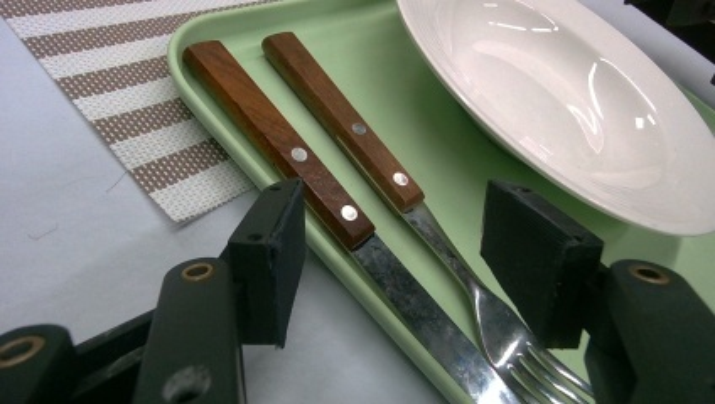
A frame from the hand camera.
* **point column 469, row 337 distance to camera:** 0.128 metres
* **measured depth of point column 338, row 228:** 0.123 metres
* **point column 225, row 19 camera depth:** 0.156 metres
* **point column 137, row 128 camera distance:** 0.127 metres
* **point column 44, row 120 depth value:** 0.118 metres
